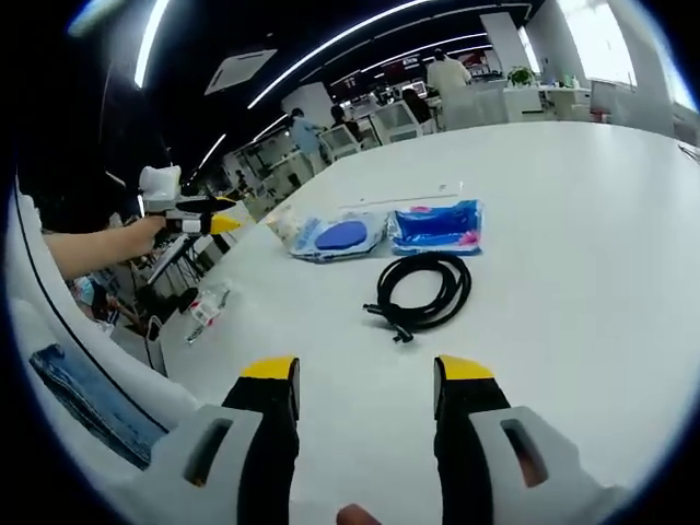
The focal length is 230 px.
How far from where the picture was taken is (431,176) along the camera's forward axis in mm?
495

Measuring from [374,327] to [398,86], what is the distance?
349.6 cm

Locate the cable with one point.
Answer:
(424, 293)

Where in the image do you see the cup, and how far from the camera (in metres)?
(287, 224), 0.462 metres

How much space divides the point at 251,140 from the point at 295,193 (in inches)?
201.77

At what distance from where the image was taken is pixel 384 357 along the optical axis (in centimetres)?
20.8

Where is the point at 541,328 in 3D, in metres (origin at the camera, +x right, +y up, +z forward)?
(0.159, -0.065, 0.151)

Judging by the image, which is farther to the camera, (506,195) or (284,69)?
(284,69)

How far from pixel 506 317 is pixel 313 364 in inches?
8.11

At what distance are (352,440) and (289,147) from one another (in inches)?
228.97

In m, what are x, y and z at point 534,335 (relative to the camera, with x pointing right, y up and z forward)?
(0.150, -0.069, 0.151)

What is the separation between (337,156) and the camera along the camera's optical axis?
3022 mm

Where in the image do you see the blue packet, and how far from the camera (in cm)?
(435, 226), 31.1 cm

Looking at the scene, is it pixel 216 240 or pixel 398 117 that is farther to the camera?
pixel 398 117

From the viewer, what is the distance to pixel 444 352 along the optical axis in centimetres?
18.4

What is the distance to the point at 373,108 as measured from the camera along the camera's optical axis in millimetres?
3039

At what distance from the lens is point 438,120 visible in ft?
7.691

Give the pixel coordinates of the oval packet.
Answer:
[337, 236]

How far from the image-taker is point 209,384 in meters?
0.260

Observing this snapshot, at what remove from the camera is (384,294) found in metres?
0.257

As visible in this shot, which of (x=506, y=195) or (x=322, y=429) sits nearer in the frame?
(x=322, y=429)
